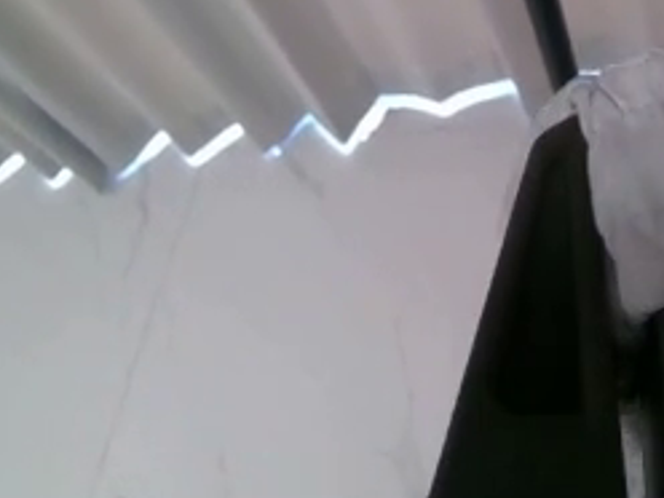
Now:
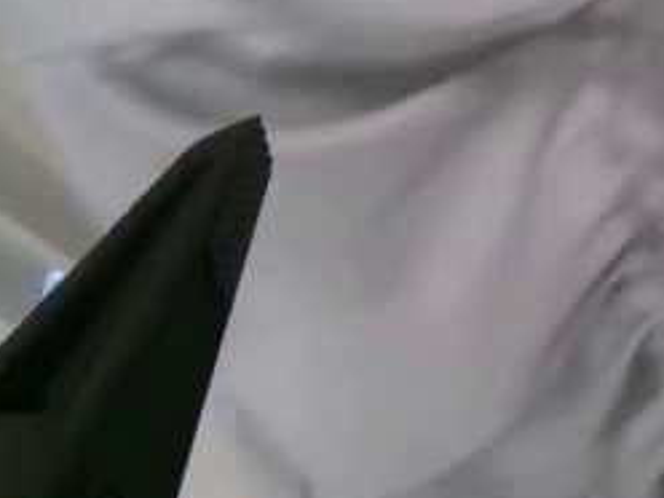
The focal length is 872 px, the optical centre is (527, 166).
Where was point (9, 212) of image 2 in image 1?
[295, 50]
